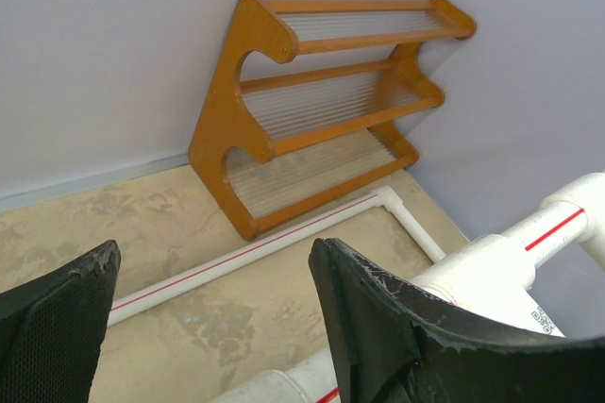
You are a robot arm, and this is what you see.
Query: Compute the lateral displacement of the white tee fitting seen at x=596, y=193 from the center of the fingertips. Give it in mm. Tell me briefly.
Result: 238 millimeters right, roughly.
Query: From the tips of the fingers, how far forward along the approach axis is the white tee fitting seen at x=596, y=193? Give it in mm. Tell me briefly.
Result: 89 millimeters more.
